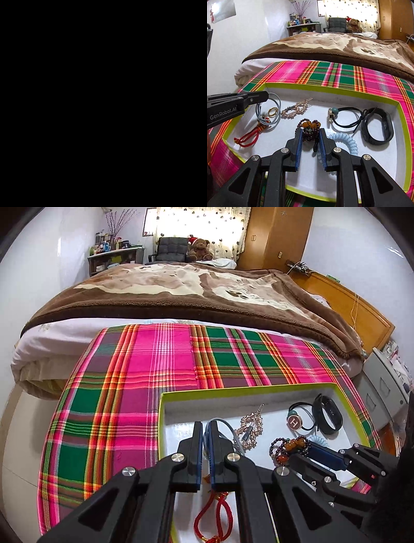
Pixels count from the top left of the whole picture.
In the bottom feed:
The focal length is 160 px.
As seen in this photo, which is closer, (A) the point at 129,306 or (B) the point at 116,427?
(B) the point at 116,427

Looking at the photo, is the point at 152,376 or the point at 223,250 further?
the point at 223,250

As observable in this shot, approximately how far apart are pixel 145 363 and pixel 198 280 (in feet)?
2.91

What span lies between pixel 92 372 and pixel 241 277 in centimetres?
158.1

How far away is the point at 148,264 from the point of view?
1.41 m

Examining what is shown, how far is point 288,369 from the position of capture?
9.98 inches

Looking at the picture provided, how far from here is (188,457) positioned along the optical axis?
0.08m

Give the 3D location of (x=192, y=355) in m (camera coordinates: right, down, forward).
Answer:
(-0.018, -0.043, 0.233)

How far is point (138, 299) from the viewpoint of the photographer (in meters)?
0.37

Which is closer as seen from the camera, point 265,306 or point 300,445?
point 300,445

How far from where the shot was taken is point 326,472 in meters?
0.09

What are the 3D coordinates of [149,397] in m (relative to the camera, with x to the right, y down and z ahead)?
(-0.063, 0.015, 0.174)

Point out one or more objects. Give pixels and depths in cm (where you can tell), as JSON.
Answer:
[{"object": "teddy bear", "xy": [199, 248], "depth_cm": 163.5}, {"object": "plaid cloth", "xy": [155, 367], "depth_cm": 20.7}, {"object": "brown blanket", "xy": [181, 284], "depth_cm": 66.8}, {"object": "red knotted tassel", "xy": [215, 515], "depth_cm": 10.2}, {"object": "black fitness band", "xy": [327, 416]}, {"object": "rose-gold hair clip", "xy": [252, 428], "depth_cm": 16.3}]

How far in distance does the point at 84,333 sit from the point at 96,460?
0.35 m

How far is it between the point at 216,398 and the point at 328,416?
0.19 metres

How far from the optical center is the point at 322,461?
11.8 cm

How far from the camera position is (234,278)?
1054 millimetres

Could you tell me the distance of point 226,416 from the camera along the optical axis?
171mm
